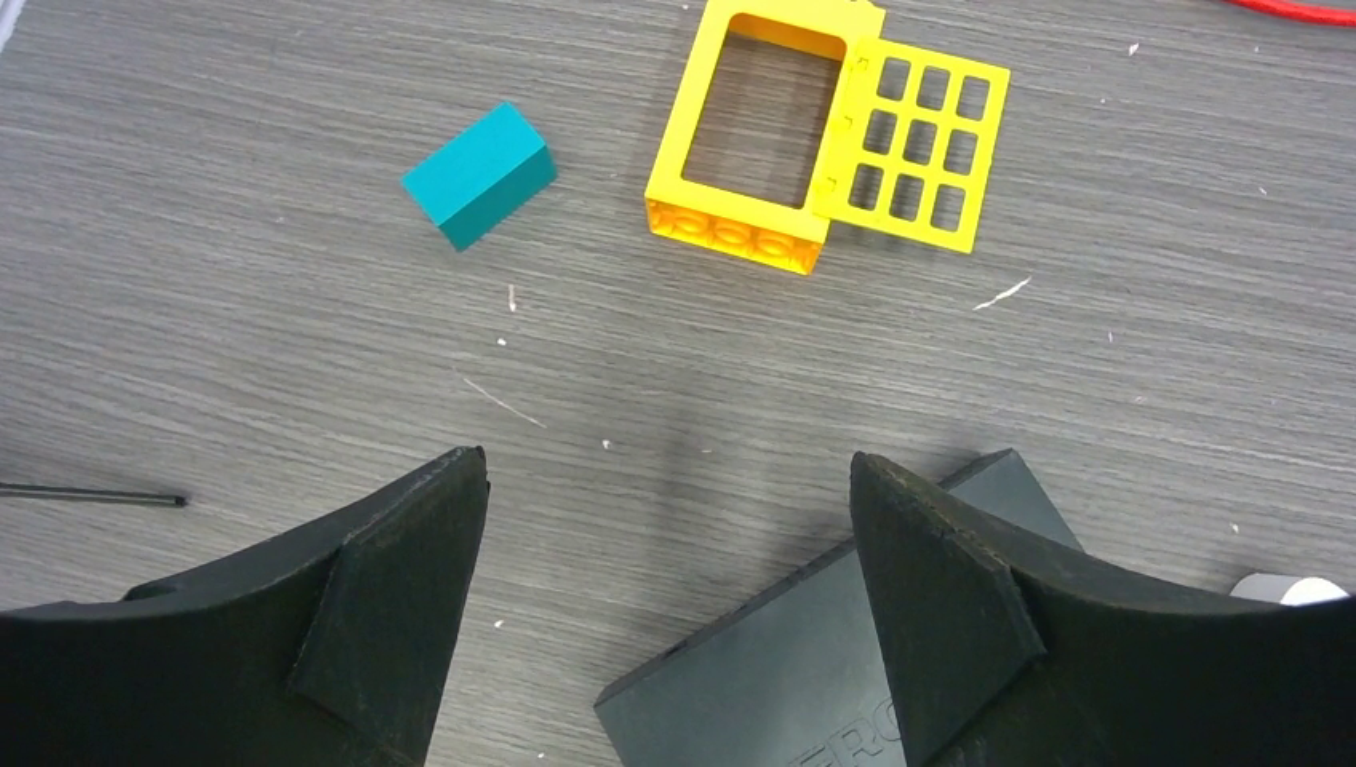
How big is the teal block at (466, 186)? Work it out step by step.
True span ~ 4.9 cm
Edges: (428, 217), (536, 133)
Apparent span = sqrt((536 - 428)**2 + (217 - 133)**2) = 137 px
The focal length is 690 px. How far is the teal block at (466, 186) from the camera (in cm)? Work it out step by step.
Distance = focal length * true span / apparent span = 690 * 4.9 / 137 = 24.7 cm
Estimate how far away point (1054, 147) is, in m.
0.272
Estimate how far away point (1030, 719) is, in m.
0.075
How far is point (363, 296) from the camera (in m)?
0.265
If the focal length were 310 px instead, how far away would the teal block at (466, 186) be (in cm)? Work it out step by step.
Distance = focal length * true span / apparent span = 310 * 4.9 / 137 = 11.1 cm
